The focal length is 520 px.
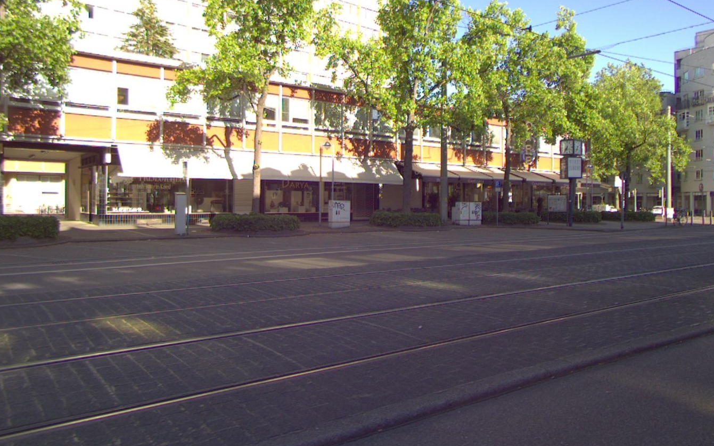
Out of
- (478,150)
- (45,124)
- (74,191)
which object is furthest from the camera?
(478,150)

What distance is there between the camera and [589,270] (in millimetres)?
10627

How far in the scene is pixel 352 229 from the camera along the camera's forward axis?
25.4 metres

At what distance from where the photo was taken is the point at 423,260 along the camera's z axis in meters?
12.2

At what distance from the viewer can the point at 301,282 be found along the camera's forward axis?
8.73 metres

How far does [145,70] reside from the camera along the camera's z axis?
80.8 ft

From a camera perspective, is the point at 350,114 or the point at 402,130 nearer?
the point at 350,114

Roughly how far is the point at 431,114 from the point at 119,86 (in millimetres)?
17877

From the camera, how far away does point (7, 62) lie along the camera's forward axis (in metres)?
19.1

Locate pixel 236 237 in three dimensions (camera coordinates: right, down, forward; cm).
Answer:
(-481, 52, 2055)

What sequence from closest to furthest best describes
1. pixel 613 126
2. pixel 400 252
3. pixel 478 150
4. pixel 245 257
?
1. pixel 245 257
2. pixel 400 252
3. pixel 478 150
4. pixel 613 126

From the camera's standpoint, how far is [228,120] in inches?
1086

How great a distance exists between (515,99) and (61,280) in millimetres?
34679

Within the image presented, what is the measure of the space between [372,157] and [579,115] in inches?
630

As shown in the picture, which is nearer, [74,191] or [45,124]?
[45,124]

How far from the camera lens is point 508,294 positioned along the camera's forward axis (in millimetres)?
7941

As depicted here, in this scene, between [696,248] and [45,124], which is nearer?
[696,248]

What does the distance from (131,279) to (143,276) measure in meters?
0.36

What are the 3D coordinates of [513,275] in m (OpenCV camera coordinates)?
(2.81, 0.91, 9.79)

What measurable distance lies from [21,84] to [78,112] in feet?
8.16

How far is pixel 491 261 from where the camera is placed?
39.2 ft

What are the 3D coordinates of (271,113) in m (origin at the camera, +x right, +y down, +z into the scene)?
(-4.94, -6.11, 29.76)

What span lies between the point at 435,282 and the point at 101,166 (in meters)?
22.1
